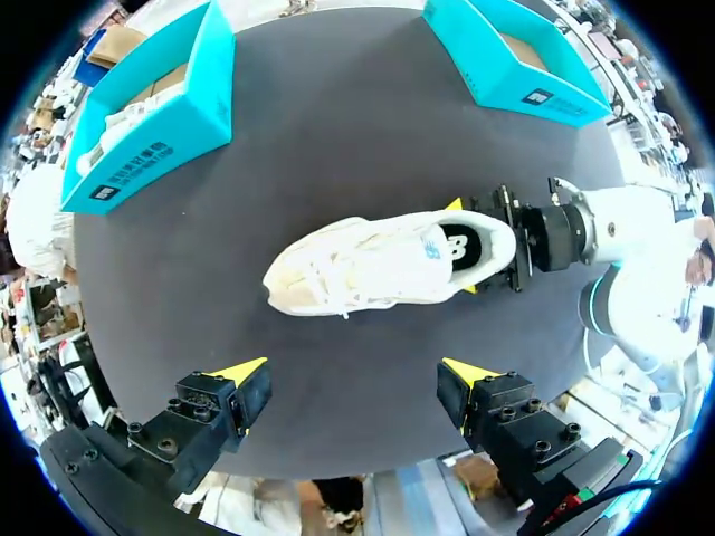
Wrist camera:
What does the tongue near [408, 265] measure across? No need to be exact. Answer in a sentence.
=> A grasp on the tongue near [408, 265] requires a jaw opening of about 2 in.
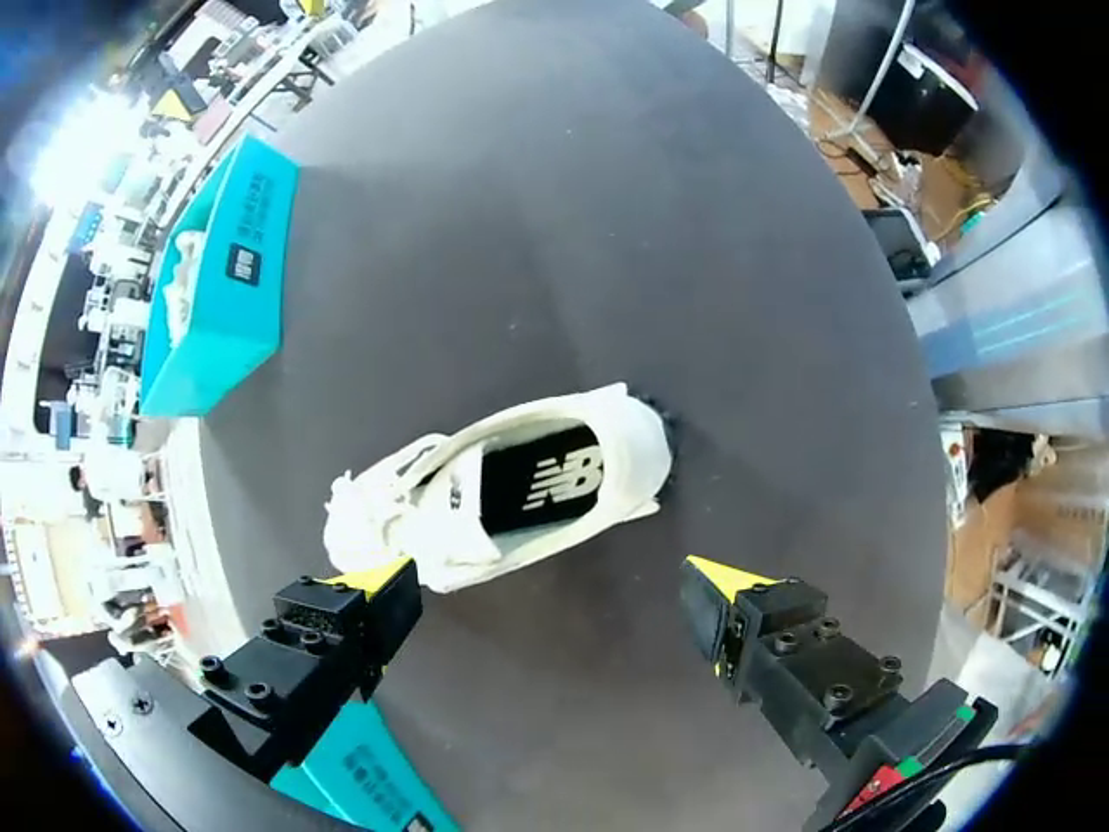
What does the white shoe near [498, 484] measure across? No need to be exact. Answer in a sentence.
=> A grasp on the white shoe near [498, 484] requires a jaw opening of about 3 in.
